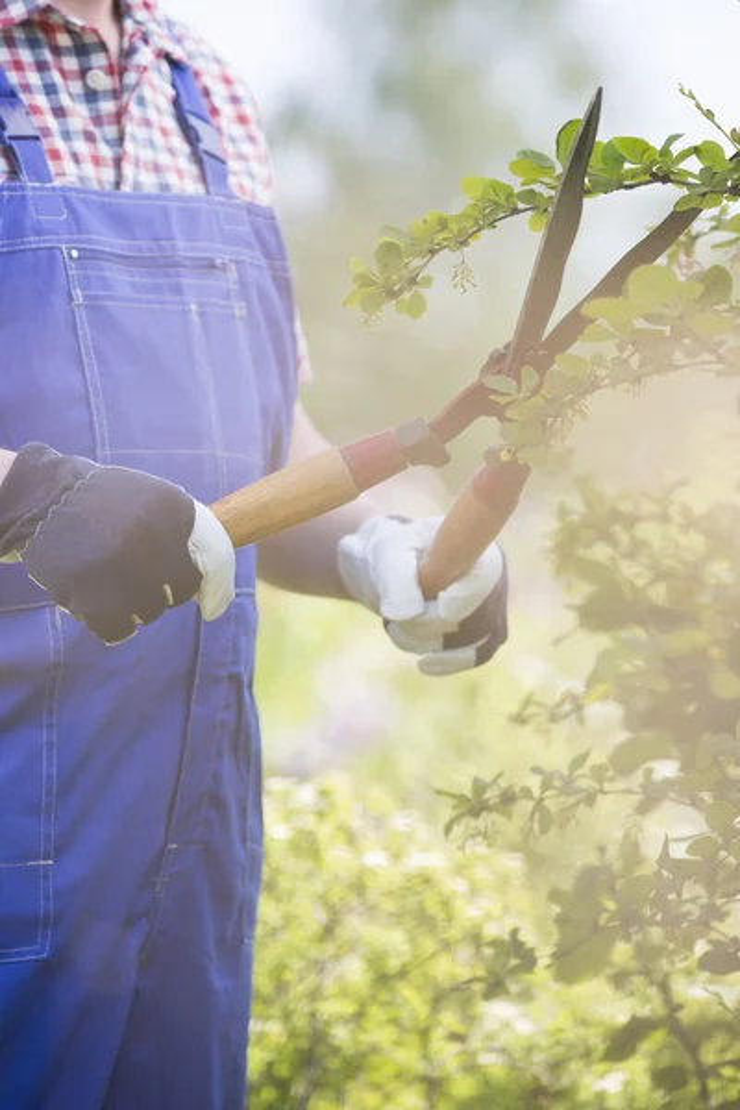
From the look of it, the metal blade at 555,243 is 141 cm from the camera.
Looking through the camera, the hedge shears at 461,411 are about 152 cm away.
From the look of it, the spot at pixel 98,605 is 150 cm from the camera.
From the viewpoint of this photo, the gardening glove at 406,604 is 177 cm away.
Relative to the camera, the spot at pixel 169,929 sits at a depth of 175 cm.
